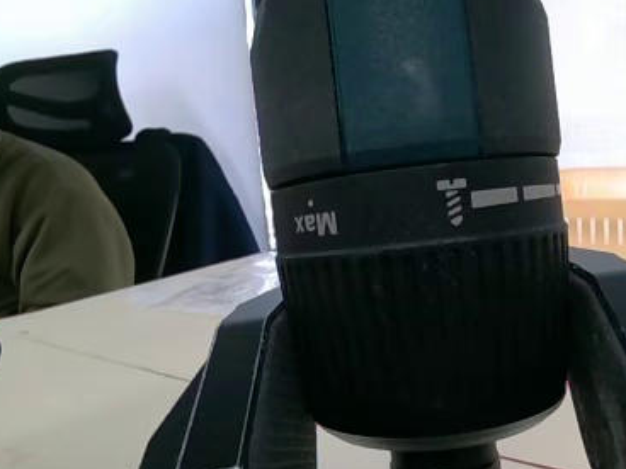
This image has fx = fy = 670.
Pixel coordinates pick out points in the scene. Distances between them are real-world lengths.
| pixel column 11, row 167–pixel column 609, row 299 distance | 110.0 cm |
| pixel column 341, row 136 observed depth | 7.7 cm |
| pixel column 11, row 167 depth estimate | 105.1 cm |
| pixel column 264, row 357 z distance from camera | 7.8 cm |
| sensor-to-pixel column 609, row 299 distance | 7.4 cm |
| real distance pixel column 538, row 70 to pixel column 557, row 141 | 0.9 cm |
| pixel column 512, row 322 distance from lens | 7.8 cm |
